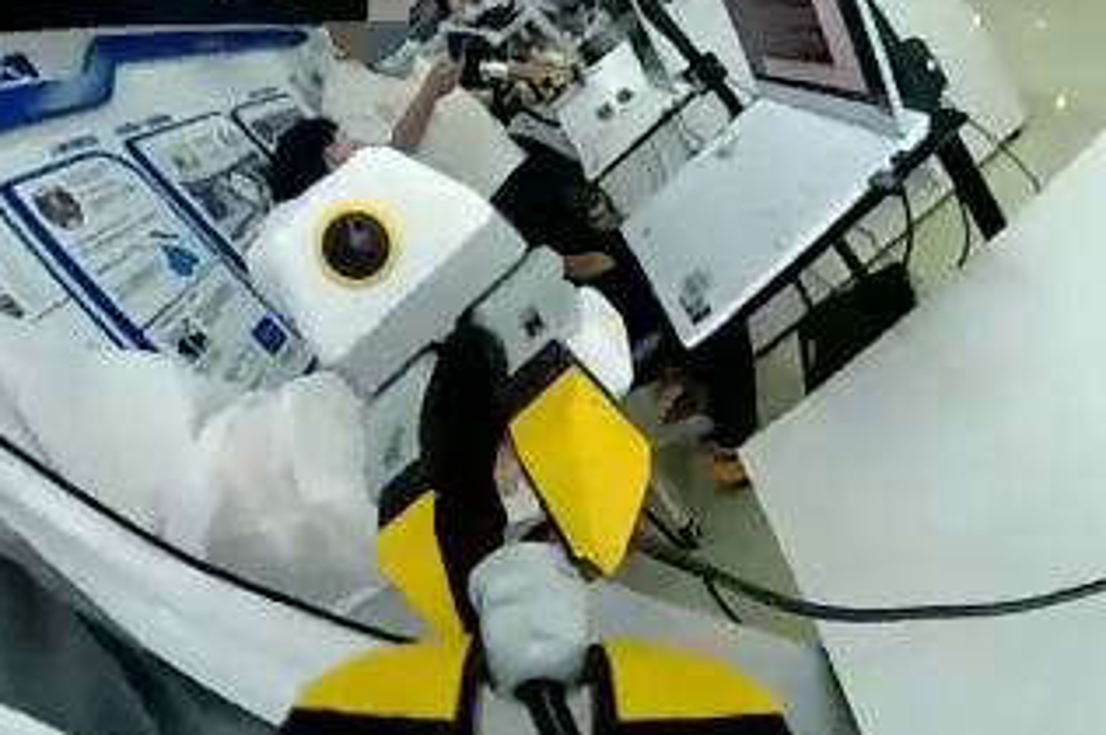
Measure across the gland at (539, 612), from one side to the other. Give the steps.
Actual span: about 1.9 cm
Edges: (477, 624), (588, 604)
Span in pixels = sqrt((588 - 477)^2 + (624 - 604)^2) = 113 px
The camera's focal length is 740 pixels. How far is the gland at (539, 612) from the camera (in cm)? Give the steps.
Depth = focal length * actual span / span in pixels = 740 * 1.9 / 113 = 12.4 cm
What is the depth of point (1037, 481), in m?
0.378
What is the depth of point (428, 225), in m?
0.231
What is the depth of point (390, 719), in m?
0.081
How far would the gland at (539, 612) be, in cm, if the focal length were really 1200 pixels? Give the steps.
Depth = focal length * actual span / span in pixels = 1200 * 1.9 / 113 = 20.2 cm
